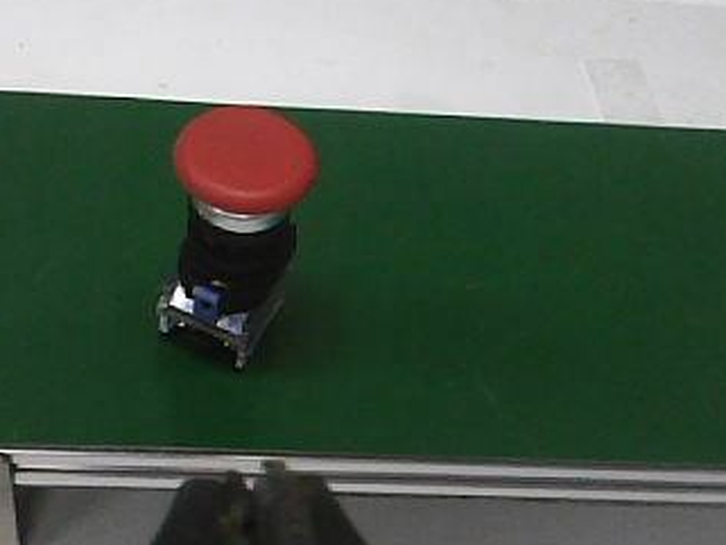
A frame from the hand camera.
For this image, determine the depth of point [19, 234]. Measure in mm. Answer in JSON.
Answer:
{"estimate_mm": 355}
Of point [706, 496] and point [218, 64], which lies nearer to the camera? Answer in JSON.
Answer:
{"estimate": "point [706, 496]"}
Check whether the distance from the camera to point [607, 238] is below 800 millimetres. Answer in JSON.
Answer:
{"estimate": true}
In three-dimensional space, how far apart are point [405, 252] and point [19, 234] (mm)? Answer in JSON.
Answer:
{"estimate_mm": 129}
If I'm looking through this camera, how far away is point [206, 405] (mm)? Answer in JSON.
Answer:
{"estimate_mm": 326}
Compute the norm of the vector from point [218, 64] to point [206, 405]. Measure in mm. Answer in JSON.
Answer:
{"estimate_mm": 245}
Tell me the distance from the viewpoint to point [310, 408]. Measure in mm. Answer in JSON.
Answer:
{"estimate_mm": 333}
